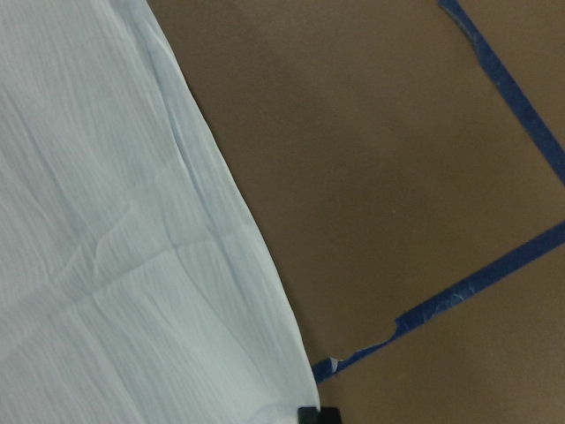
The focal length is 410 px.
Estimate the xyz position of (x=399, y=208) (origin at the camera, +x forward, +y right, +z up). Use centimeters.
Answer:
(23.0, 6.5, 0.2)

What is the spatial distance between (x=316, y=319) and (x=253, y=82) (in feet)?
0.476

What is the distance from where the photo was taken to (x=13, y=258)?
0.263m

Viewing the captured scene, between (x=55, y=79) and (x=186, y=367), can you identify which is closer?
(x=186, y=367)

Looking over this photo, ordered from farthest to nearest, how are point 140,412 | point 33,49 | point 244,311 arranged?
point 33,49
point 140,412
point 244,311

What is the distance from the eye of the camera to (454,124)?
0.227 m

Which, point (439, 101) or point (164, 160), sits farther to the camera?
point (164, 160)

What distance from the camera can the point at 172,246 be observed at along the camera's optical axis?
245 mm

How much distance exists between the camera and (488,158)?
22.4cm

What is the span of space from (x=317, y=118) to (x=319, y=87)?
0.019 meters

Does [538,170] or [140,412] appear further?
[140,412]

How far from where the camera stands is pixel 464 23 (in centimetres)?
22.7

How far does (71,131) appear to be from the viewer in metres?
0.255

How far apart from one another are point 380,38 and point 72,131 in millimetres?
195

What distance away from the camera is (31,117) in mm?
258

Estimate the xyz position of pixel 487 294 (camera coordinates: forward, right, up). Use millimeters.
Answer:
(221, 111, -46)

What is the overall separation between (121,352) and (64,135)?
0.456 feet

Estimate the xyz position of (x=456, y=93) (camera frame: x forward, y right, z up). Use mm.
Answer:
(228, 97, 66)

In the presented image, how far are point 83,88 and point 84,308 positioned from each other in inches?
5.44

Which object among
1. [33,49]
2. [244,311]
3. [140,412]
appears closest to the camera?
[244,311]

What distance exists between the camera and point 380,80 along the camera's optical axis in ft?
0.769

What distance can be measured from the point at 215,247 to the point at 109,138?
10.0 centimetres

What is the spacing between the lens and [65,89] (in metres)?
0.259
